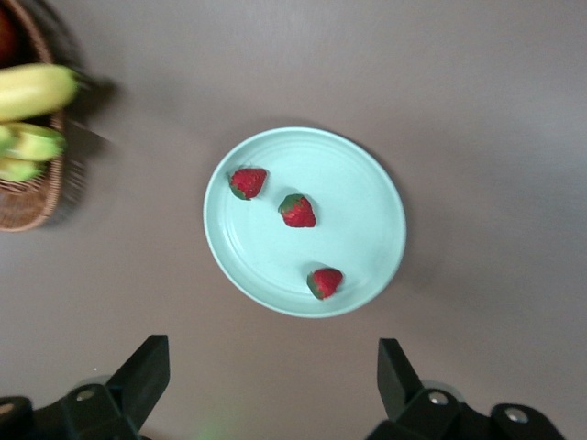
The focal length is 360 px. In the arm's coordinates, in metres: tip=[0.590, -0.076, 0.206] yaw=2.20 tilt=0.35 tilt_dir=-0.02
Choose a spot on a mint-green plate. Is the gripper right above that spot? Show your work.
Mint-green plate: at (268, 257)
Where the gripper would land: (330, 212)
Error right in the image: about -0.068 m
Error up in the image: about -0.057 m
Image right, in the arm's axes = (cos(yaw), sin(yaw)) = (cos(2.20), sin(2.20)) = (-0.589, 0.808)
Image up, in the arm's axes = (-sin(yaw), cos(yaw)) = (-0.808, -0.589)
Move = error right * image right + error up * image up = -0.068 * (-0.589, 0.808) + (-0.057) * (-0.808, -0.589) = (0.086, -0.021) m
Target = tip + move = (0.590, -0.076) + (0.086, -0.021) = (0.676, -0.097) m
Distance to move = sqrt(0.086^2 + (-0.021)^2) = 0.089 m
Lined up (within 0.02 m)? 0.089 >= 0.02, so no
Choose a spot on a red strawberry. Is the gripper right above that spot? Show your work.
Red strawberry: at (296, 211)
Where the gripper would land: (330, 212)
Error right in the image: about -0.028 m
Error up in the image: about 0.009 m
Image right, in the arm's axes = (cos(yaw), sin(yaw)) = (cos(2.20), sin(2.20)) = (-0.589, 0.808)
Image up, in the arm's axes = (-sin(yaw), cos(yaw)) = (-0.808, -0.589)
Move = error right * image right + error up * image up = -0.028 * (-0.589, 0.808) + 0.009 * (-0.808, -0.589) = (0.009, -0.028) m
Target = tip + move = (0.590, -0.076) + (0.009, -0.028) = (0.599, -0.104) m
Distance to move = sqrt(0.009^2 + (-0.028)^2) = 0.029 m
Lined up (within 0.02 m)? 0.029 >= 0.02, so no
